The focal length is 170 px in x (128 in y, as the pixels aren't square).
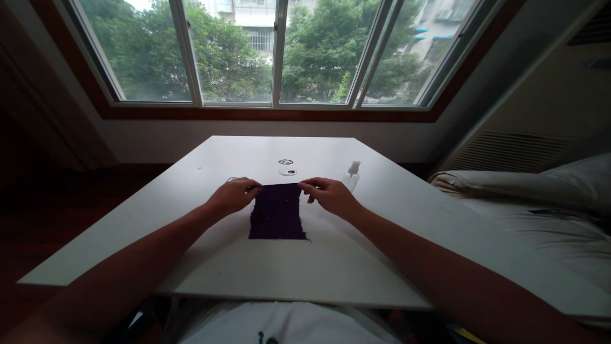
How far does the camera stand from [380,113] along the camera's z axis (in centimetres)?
190.8

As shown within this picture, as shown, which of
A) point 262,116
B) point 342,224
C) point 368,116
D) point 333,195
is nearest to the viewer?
point 333,195

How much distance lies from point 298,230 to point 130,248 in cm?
30.2

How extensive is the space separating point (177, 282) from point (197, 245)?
0.078 m

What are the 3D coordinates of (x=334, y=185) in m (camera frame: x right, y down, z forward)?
(0.053, 0.035, 0.365)

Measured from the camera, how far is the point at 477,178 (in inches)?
54.14

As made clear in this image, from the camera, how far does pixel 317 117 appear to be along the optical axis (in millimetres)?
1801

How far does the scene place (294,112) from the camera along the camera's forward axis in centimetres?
162.3

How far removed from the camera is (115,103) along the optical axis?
1163mm

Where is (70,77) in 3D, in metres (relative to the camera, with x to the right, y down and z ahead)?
(-1.791, -0.982, 0.882)

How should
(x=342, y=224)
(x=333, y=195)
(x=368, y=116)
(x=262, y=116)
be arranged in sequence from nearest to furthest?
1. (x=333, y=195)
2. (x=342, y=224)
3. (x=262, y=116)
4. (x=368, y=116)

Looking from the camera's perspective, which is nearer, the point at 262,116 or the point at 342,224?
the point at 342,224

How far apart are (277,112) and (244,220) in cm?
151.7

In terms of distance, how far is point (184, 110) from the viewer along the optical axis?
1376mm

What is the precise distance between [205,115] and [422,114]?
2212 millimetres

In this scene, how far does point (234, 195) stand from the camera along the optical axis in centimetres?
31.6

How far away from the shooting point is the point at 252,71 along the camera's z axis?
6.637 m

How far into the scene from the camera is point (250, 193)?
0.360 m

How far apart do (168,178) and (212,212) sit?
374mm

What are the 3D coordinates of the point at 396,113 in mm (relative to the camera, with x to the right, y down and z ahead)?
(854, -770, 1936)

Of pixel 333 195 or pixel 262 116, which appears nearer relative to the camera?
pixel 333 195

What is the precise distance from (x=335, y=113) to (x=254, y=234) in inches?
66.25
